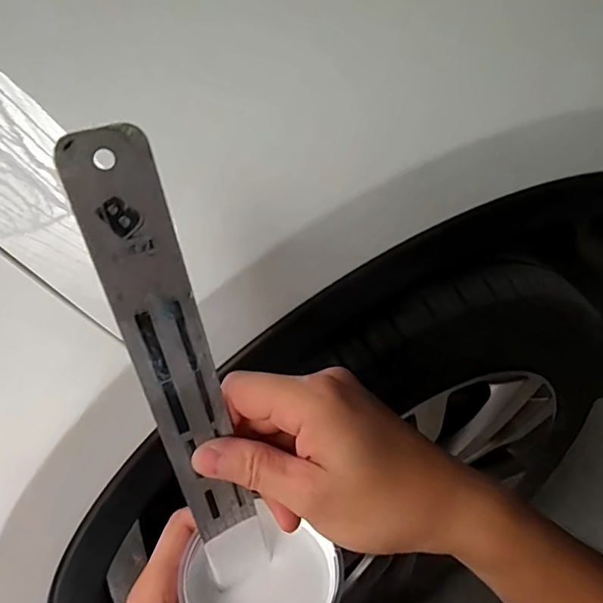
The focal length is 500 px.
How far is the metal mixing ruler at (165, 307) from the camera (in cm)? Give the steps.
Endpoints: (93, 127), (227, 530)
Real size ≈ 18.9 cm
Size in the image = √((227 − 93)² + (530 − 127)²) = 425 px
Depth = focal length × real size / size in the image = 500 × 18.9 / 425 = 22.2 cm
